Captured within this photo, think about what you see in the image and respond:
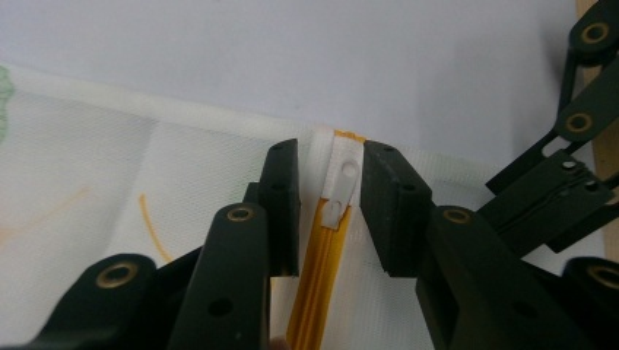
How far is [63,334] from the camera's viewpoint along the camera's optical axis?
0.157 feet

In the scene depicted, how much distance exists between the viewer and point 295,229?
84mm

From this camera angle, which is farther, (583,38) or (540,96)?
(540,96)

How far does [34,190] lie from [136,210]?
43 millimetres

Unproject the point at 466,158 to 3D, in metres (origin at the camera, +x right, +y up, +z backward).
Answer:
(0.066, 0.007, -0.132)

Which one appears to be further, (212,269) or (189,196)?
(189,196)

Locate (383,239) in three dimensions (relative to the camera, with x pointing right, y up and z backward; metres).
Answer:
(0.019, -0.017, -0.083)

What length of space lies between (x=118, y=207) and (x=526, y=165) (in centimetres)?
15.1

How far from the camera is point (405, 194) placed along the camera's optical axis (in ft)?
0.245

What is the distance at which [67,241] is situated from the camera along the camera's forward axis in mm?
118

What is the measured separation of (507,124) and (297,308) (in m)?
0.117

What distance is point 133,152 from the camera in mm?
130

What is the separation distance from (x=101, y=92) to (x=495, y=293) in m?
0.159

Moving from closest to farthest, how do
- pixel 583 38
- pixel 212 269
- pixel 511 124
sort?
pixel 212 269 < pixel 583 38 < pixel 511 124

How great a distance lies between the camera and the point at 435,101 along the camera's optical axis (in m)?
0.141

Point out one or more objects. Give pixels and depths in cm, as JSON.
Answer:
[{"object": "orange zipper", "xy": [318, 274], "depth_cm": 11.3}]

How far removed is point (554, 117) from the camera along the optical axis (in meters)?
0.140

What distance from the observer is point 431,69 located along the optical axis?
147 mm
